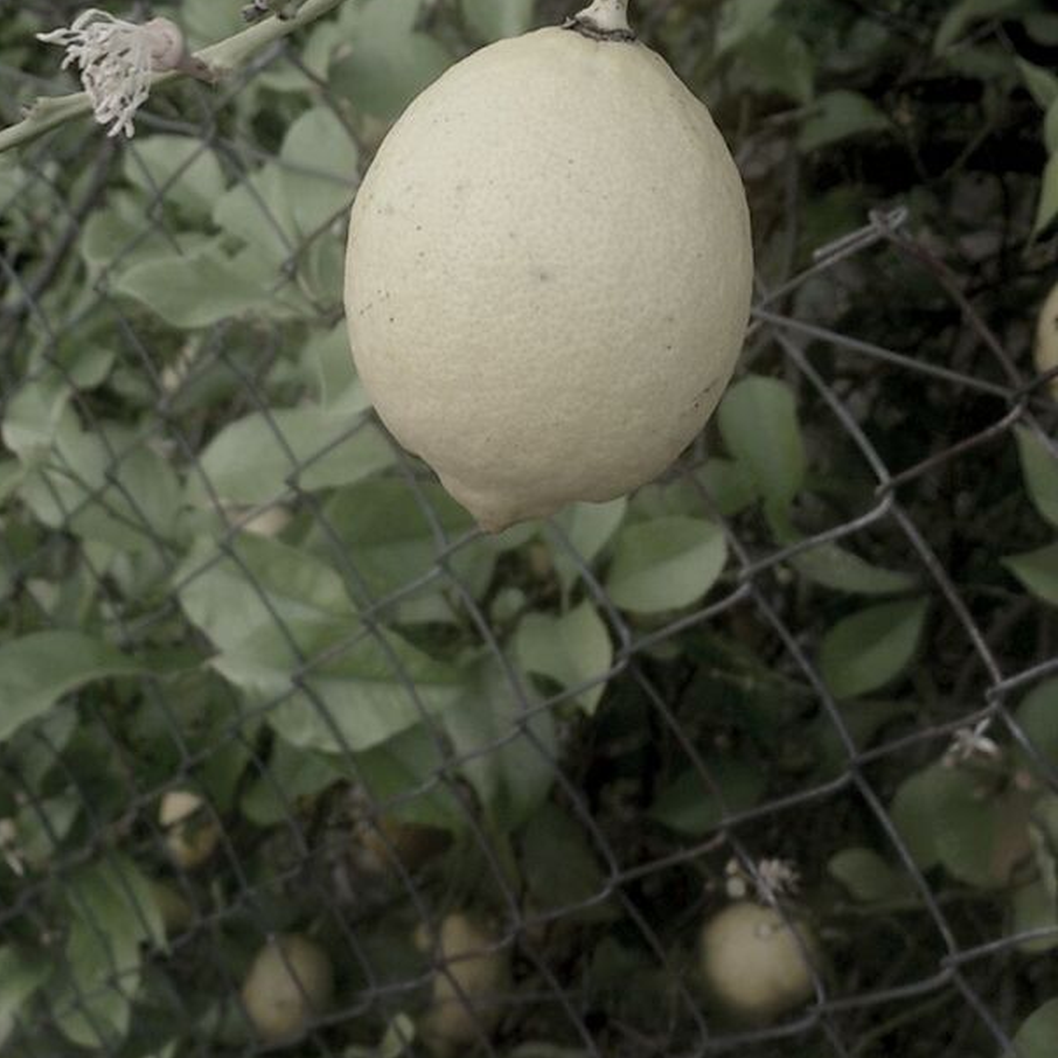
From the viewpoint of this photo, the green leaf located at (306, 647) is 71.0 cm away.
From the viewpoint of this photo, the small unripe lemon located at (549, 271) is 40.3 cm away.
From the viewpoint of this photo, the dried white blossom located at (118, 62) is 39.8 cm away.
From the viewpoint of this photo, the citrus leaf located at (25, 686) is 74.7 cm away.
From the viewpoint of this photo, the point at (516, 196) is 40.3 cm away.
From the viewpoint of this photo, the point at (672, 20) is 94.5 cm away.
